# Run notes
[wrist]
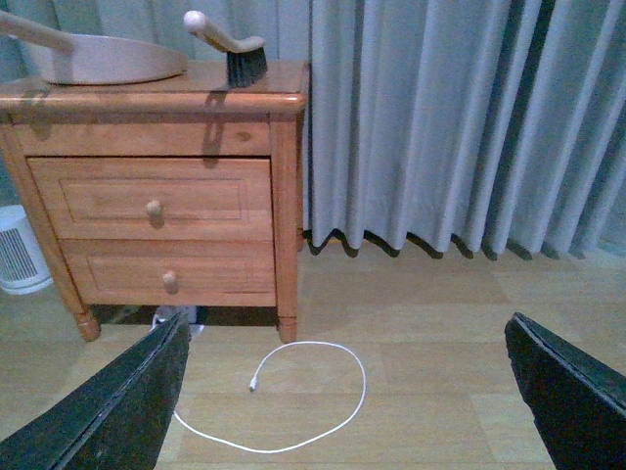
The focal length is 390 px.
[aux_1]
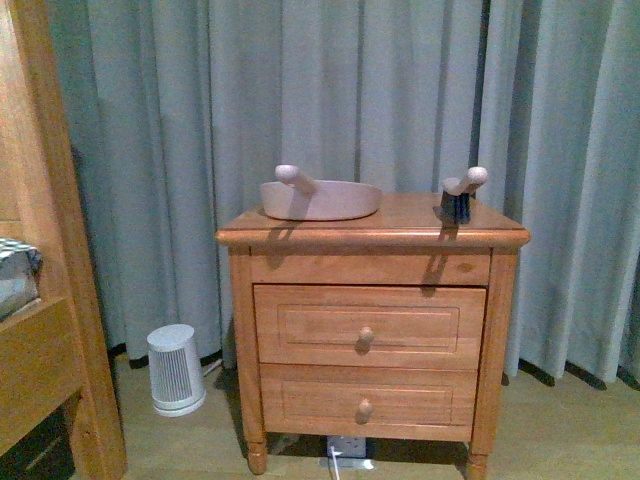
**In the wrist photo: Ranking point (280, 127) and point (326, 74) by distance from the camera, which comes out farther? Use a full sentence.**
As for point (280, 127) and point (326, 74), the farther away is point (326, 74).

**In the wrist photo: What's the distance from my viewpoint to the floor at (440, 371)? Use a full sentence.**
The distance between the lens and the floor at (440, 371) is 788 mm.

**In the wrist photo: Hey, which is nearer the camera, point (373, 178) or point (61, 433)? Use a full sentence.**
Checking point (373, 178) against point (61, 433), the one with less depth is point (61, 433).

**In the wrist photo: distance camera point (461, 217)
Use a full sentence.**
Point (461, 217) is at a depth of 1054 mm.

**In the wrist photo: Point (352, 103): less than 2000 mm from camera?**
yep

